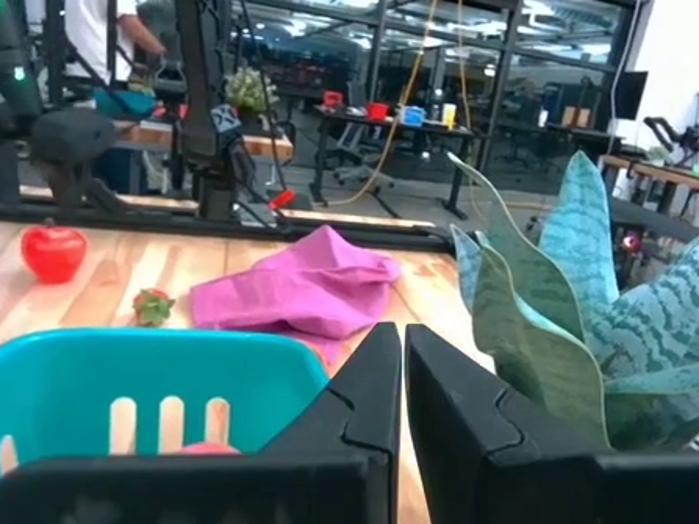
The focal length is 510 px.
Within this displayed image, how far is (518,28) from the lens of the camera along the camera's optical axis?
4.377 meters

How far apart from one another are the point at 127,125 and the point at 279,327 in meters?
1.383

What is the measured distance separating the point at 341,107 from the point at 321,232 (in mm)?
3686

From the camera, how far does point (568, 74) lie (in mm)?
4320

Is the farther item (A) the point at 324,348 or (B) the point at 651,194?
(B) the point at 651,194

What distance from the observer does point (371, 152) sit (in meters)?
4.383

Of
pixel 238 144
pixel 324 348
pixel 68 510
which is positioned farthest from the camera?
pixel 238 144

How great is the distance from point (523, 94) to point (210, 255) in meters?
4.322

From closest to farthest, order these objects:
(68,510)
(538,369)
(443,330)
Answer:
(68,510) → (538,369) → (443,330)

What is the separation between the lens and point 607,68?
4252mm

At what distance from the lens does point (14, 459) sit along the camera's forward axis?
245mm

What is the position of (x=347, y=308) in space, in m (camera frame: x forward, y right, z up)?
(0.532, -0.001, -0.048)

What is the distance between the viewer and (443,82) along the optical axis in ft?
14.289

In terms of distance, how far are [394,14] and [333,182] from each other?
147.2 centimetres

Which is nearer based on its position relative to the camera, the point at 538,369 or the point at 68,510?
the point at 68,510

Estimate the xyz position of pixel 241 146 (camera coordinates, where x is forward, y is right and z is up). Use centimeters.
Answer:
(71.5, -15.0, 16.2)

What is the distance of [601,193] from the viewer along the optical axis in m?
0.282

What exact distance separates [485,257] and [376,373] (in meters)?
0.084

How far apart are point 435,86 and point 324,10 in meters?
1.117

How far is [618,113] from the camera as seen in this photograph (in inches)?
145.39

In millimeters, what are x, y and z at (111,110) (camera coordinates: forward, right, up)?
(1815, -840, 537)

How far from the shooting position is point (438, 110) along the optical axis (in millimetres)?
4191

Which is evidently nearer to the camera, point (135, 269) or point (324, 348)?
point (324, 348)
